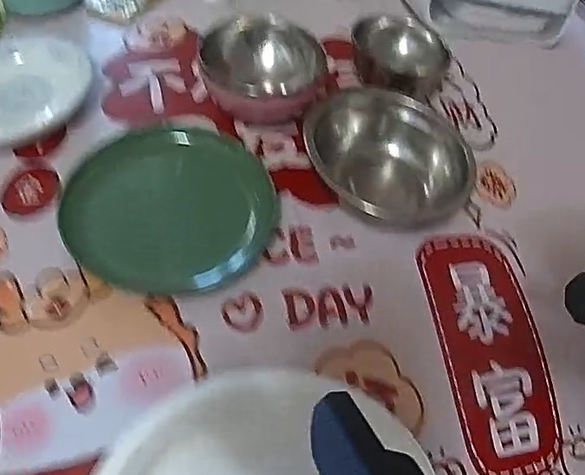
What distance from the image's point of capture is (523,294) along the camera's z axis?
438mm

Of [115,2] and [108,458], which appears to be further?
[115,2]

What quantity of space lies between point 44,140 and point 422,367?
39.4 cm

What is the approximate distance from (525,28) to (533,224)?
34.7 centimetres

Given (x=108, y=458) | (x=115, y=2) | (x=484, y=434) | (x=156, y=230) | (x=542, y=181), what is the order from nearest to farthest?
(x=108, y=458), (x=484, y=434), (x=156, y=230), (x=542, y=181), (x=115, y=2)

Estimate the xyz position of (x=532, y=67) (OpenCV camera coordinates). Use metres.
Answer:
(0.346, -0.230, 0.663)

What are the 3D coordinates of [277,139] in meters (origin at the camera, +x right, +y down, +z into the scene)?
(-0.012, -0.092, 0.503)

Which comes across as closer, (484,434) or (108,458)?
(108,458)

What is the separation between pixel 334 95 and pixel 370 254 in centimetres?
14.6

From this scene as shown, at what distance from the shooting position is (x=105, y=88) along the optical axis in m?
0.522

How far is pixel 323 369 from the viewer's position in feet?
1.222

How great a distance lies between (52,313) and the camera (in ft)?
1.196

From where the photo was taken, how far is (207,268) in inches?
15.81

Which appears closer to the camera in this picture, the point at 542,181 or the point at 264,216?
the point at 264,216

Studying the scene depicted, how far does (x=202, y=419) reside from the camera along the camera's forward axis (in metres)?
0.325

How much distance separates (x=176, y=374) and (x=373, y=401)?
0.447 ft

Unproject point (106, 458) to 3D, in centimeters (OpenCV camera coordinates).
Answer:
(-11.0, 13.7, 29.4)

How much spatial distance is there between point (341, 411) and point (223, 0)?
2.107ft

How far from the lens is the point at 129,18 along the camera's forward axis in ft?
1.991

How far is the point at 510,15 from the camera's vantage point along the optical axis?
0.643 meters

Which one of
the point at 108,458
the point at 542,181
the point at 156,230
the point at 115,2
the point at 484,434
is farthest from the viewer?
the point at 115,2

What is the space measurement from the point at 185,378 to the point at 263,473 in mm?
87

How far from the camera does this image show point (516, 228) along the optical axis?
0.481 meters
